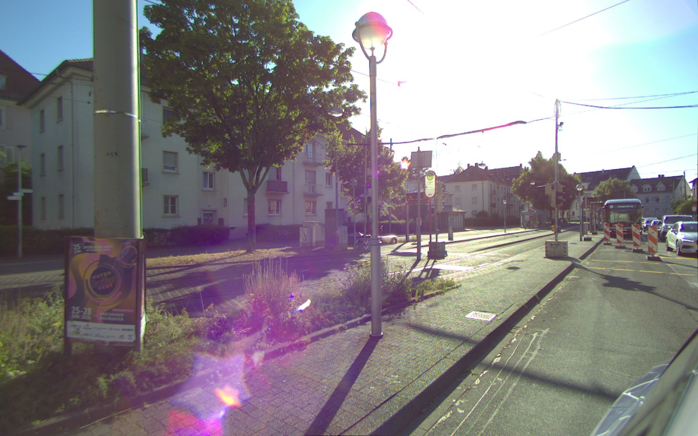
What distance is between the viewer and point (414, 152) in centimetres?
1516

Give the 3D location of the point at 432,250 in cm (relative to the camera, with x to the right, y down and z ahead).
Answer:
(391, 158, 1607)

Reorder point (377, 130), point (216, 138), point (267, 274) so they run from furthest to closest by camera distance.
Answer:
point (216, 138)
point (267, 274)
point (377, 130)

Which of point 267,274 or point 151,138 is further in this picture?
point 151,138

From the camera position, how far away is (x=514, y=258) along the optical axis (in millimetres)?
13981

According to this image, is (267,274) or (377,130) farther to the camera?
(267,274)

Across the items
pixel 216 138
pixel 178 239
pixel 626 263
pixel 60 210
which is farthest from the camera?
pixel 60 210

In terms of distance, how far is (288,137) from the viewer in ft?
64.4

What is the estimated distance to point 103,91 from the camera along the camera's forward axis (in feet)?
10.2

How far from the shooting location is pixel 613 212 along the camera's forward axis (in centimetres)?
3664

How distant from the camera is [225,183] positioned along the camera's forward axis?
92.5ft

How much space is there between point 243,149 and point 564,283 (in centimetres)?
1290

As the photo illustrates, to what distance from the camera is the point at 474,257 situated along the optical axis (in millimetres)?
14945

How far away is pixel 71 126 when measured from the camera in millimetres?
20668

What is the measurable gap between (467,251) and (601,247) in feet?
25.0

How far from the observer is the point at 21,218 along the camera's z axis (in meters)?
27.6

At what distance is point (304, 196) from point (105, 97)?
104 feet

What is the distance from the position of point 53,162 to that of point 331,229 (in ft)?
62.1

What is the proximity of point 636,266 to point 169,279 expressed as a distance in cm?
1379

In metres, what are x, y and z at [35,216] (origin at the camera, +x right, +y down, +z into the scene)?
(-22.33, 0.21, 26.05)

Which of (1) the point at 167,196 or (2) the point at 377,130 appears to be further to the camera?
(1) the point at 167,196

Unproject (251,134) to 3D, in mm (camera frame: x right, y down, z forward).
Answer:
(-3929, -3259, 15329)

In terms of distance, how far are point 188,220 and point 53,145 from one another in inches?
365
